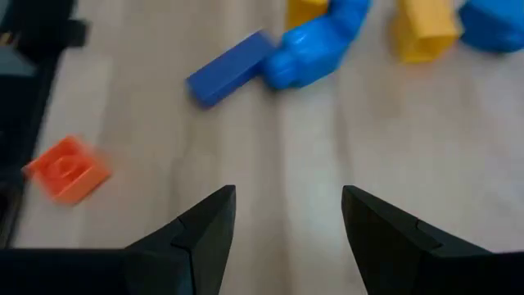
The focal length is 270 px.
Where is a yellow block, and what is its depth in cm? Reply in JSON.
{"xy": [423, 32], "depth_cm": 19.3}
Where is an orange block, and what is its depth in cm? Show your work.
Location: (66, 169)
Edge pixels: (49, 148), (89, 195)
Apparent size = √((89 − 49)² + (195 − 148)²) = 62 px
True size ≈ 3.9 cm
Distance = focal length × true size / apparent size = 270 × 3.9 / 62 = 17.0 cm
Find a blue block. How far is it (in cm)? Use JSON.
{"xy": [317, 49], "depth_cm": 18.8}
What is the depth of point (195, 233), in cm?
6.6
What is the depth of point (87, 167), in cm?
17.2
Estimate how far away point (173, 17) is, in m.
0.233
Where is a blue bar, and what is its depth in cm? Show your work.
Location: (230, 70)
Edge pixels: (222, 54), (242, 85)
Apparent size = √((242 − 222)² + (85 − 54)²) = 37 px
True size ≈ 2.7 cm
Distance = focal length × true size / apparent size = 270 × 2.7 / 37 = 19.7 cm
